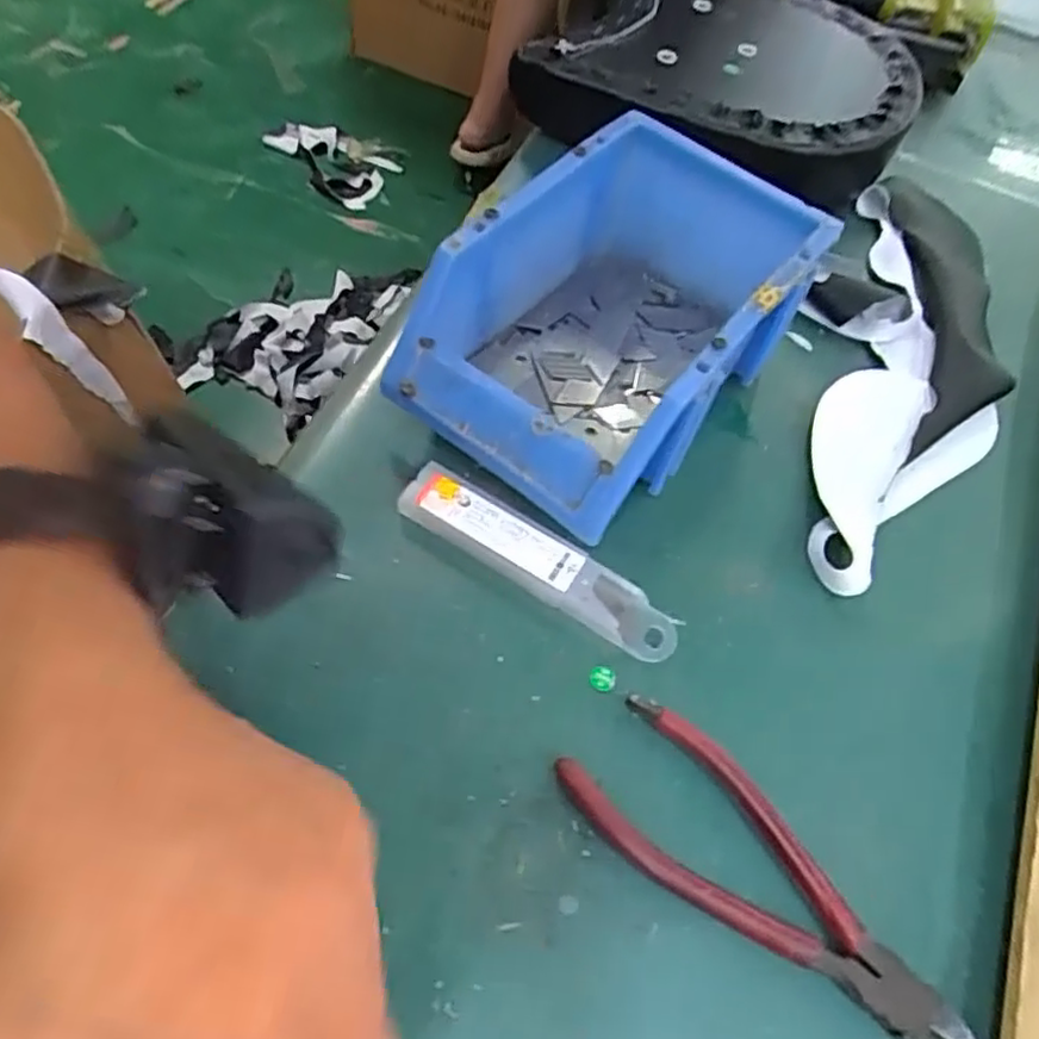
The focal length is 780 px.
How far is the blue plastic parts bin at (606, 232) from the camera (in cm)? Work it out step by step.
Edge pixels: (718, 155), (483, 469)
True size ≈ 17.7 cm
Size in pixels = √((718 − 483)² + (469 − 155)²) = 392 px
Distance = focal length × true size ÷ size in pixels = 780 × 17.7 ÷ 392 = 35.2 cm
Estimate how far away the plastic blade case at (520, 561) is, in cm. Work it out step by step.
Edge pixels: (409, 481), (676, 647)
True size ≈ 13.0 cm
Size in pixels = √((676 − 409)² + (647 − 481)²) = 314 px
Distance = focal length × true size ÷ size in pixels = 780 × 13.0 ÷ 314 = 32.3 cm
